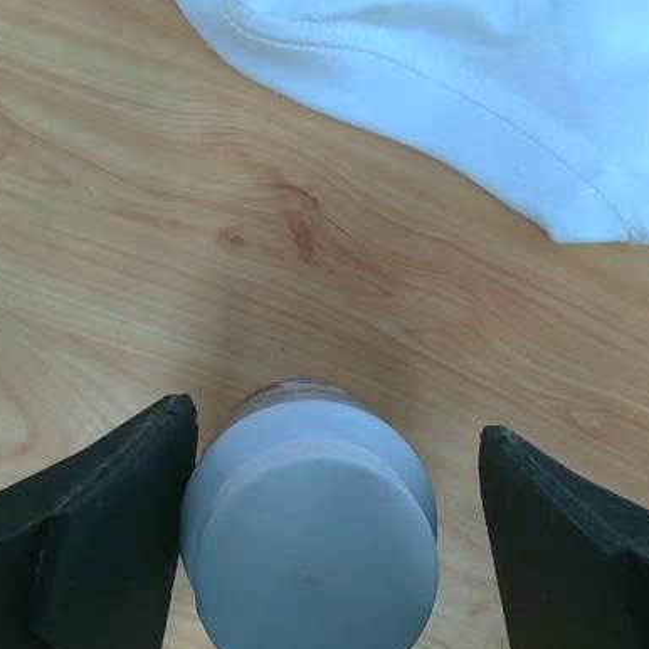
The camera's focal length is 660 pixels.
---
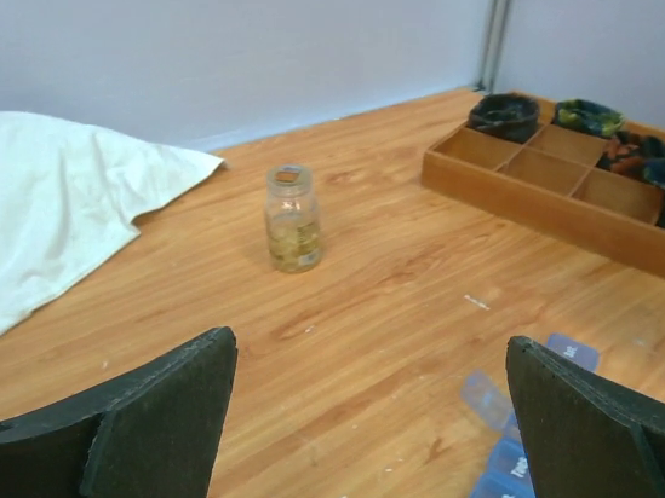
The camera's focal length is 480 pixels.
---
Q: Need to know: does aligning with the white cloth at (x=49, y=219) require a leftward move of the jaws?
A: yes
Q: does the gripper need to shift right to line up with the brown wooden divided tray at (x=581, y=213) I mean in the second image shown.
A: yes
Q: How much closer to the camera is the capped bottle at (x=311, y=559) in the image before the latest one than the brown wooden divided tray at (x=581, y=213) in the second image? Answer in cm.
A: 38.9 centimetres
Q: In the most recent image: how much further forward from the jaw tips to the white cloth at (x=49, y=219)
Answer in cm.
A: about 25.2 centimetres
